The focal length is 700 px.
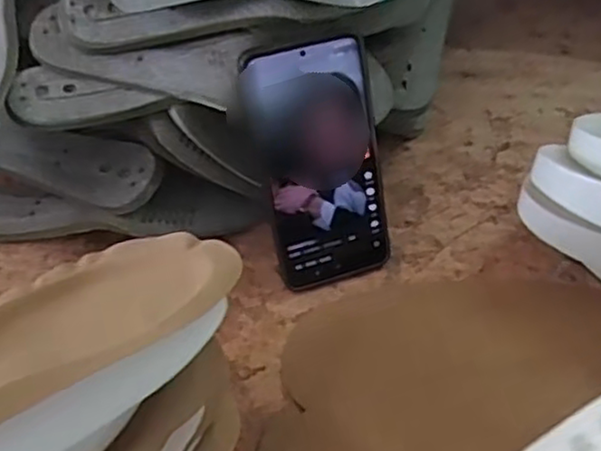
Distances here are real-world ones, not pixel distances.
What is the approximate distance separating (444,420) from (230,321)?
0.15 meters

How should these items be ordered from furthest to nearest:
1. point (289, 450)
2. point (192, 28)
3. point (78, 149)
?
point (78, 149) > point (192, 28) > point (289, 450)

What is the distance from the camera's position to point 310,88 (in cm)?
42.0

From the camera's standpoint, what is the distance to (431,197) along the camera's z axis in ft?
1.75

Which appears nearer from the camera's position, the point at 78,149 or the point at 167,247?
the point at 167,247

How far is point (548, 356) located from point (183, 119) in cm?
27.8

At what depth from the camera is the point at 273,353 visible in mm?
445

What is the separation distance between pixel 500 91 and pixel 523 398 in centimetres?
31.1

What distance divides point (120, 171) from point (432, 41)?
26.2 cm

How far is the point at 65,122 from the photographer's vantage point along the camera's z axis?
455 mm

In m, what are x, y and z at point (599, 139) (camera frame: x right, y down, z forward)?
(0.187, -0.054, 0.428)

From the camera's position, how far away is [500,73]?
62.8 centimetres

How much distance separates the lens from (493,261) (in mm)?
486

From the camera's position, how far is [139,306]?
322 mm

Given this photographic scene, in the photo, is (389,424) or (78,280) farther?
(389,424)

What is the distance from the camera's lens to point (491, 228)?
1.668ft

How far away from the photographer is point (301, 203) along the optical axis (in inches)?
17.60

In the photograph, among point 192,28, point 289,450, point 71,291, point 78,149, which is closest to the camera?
point 71,291

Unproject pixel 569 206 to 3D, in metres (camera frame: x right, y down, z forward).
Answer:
(0.167, -0.011, 0.424)

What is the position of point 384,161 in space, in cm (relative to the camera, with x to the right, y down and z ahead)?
(6.8, -5.2, 56.0)

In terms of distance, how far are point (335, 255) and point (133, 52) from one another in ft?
0.62

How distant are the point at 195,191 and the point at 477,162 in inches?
8.88

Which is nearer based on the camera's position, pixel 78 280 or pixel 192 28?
pixel 78 280
